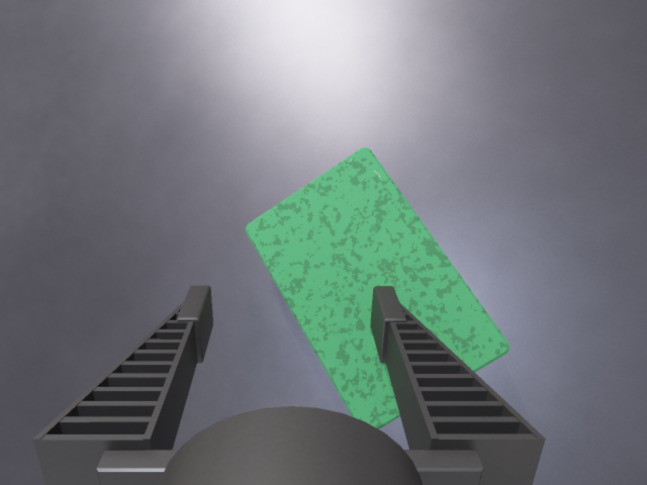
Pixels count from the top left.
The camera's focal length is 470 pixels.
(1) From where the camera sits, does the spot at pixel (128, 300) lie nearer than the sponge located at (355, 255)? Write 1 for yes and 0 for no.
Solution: 0
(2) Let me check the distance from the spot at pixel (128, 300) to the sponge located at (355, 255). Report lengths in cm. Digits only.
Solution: 13.1
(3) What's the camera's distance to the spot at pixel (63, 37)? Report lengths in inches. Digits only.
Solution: 11.5
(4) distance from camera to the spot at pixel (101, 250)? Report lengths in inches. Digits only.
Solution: 10.1
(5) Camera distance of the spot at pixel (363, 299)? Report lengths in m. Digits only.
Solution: 0.193
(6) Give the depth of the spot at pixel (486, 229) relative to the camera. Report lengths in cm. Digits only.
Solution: 21.9
